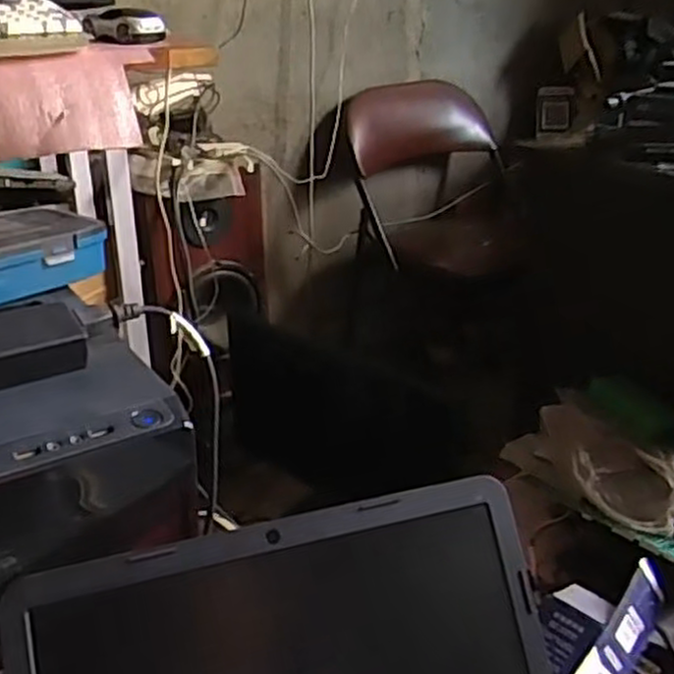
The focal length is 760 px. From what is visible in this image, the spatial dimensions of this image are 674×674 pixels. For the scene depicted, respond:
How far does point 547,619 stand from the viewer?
2.753 feet

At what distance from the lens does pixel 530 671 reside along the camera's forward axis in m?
0.52

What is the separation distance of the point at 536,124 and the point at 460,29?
9.94 inches

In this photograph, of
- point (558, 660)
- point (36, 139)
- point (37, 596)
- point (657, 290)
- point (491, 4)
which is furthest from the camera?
point (491, 4)

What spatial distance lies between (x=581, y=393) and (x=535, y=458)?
0.10m

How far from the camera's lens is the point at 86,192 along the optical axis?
3.852 feet

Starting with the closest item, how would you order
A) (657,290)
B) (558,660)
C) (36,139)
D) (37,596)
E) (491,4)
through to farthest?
1. (37,596)
2. (36,139)
3. (558,660)
4. (657,290)
5. (491,4)

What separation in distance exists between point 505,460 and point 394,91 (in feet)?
2.68

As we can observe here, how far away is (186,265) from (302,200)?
412 mm

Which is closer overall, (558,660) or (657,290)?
(558,660)

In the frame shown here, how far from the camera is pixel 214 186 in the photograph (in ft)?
4.02

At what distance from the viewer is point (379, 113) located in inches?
59.51

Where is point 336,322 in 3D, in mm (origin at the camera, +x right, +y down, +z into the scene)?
(-2, -34, 1733)

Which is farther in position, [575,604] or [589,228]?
[589,228]

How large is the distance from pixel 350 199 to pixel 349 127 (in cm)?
14.3

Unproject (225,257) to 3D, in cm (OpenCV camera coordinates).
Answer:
(-19.5, -13.9, 131.7)

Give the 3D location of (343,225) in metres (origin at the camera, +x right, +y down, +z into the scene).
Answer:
(0.013, -0.232, 1.563)

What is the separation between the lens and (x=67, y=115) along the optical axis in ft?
2.29

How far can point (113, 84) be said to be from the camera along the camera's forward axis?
0.72 metres

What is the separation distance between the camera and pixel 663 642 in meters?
0.83

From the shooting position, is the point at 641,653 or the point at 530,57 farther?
the point at 530,57

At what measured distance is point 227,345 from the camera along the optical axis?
1.39 meters

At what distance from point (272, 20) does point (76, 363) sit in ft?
3.44
